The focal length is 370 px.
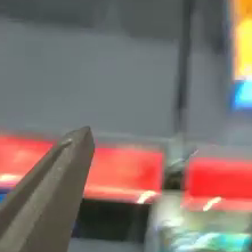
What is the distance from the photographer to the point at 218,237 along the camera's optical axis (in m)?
0.483

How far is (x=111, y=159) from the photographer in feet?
0.987

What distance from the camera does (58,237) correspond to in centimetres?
10.3

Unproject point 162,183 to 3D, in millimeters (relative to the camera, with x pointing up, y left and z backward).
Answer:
(-47, -30, -304)

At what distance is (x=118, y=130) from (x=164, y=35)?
0.134 meters

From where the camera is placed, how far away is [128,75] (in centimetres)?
35.5

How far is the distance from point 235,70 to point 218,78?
1.68 inches

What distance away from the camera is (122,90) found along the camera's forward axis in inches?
13.47

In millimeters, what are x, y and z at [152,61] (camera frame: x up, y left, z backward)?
(62, -26, -368)

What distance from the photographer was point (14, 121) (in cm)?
32.1

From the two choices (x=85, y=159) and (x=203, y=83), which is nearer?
(x=85, y=159)

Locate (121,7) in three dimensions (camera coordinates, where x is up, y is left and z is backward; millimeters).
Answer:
(128, 2, -425)

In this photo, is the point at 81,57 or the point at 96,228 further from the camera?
the point at 96,228

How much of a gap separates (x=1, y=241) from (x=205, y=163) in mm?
222

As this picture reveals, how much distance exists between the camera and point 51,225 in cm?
10.0

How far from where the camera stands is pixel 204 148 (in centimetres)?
29.7

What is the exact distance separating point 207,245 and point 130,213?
0.809 ft

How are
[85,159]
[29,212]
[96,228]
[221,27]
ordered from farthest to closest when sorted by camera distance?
[96,228], [221,27], [85,159], [29,212]

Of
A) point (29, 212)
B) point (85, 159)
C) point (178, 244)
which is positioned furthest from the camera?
point (178, 244)

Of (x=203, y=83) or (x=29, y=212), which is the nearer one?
(x=29, y=212)

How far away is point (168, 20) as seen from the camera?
0.411 m

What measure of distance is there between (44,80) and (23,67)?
0.025 m

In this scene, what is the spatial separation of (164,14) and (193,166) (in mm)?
199
